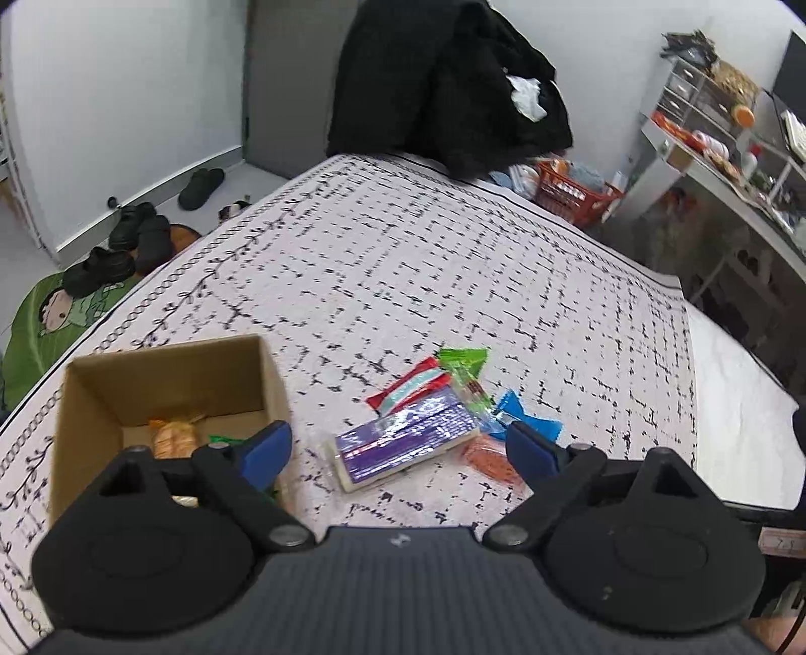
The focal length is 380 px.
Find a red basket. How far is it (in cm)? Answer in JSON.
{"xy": [563, 196], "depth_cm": 58.7}
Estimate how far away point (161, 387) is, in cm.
22.8
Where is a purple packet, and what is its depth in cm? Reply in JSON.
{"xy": [432, 423], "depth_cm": 27.7}
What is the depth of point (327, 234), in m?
0.451
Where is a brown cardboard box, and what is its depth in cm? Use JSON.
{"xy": [227, 381], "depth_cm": 24.4}
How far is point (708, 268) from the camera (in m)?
0.708
